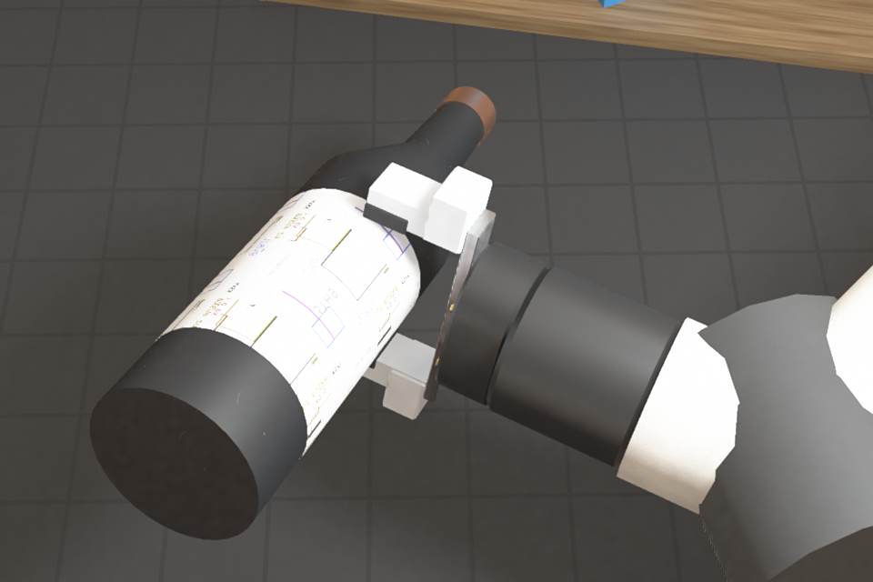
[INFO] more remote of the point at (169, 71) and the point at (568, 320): the point at (169, 71)
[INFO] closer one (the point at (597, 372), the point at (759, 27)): the point at (597, 372)
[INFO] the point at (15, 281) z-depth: 33 in
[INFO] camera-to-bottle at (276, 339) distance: 22 in
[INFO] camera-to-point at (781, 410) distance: 23 in
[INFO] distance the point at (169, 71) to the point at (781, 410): 20 in
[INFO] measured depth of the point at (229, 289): 23 in
